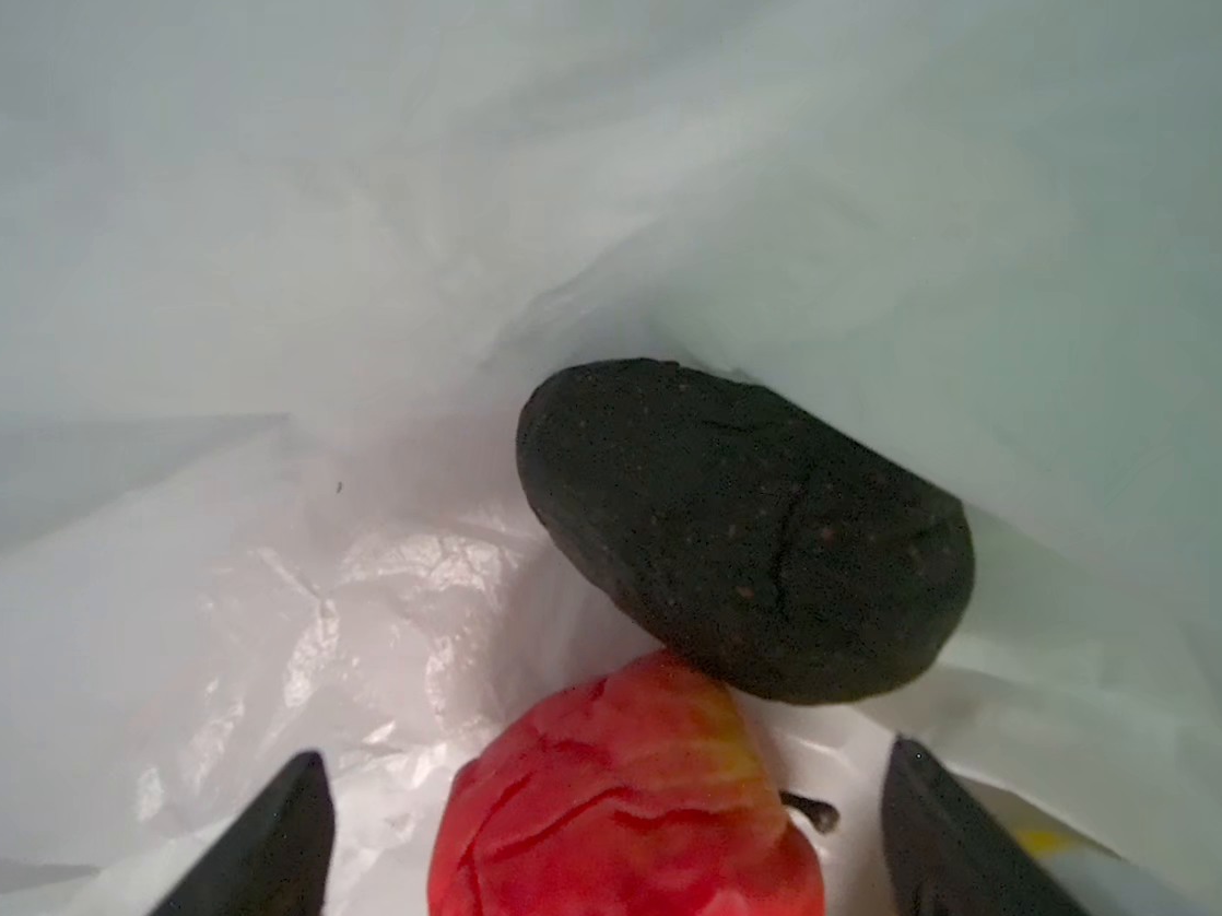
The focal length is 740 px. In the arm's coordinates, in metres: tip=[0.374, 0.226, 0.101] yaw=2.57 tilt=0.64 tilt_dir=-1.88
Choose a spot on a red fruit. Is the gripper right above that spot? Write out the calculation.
Red fruit: at (621, 822)
Going straight down, the gripper lands at: (635, 677)
Offset right in the picture ≈ -0.001 m
Offset up in the picture ≈ -0.019 m
Picture right, in the arm's axes = (cos(yaw), sin(yaw)) = (cos(2.57), sin(2.57)) = (-0.841, 0.541)
Picture up, in the arm's axes = (-sin(yaw), cos(yaw)) = (-0.541, -0.841)
Move = offset right × picture right + offset up × picture up = -0.001 × (-0.841, 0.541) + (-0.019) × (-0.541, -0.841) = (0.011, 0.015) m
New position = tip + move = (0.374, 0.226) + (0.011, 0.015) = (0.385, 0.241) m
Length of the move = √(0.011² + 0.015²) = 0.019 m
Lined up (within 0.02 m)? 0.019 < 0.02, so yes
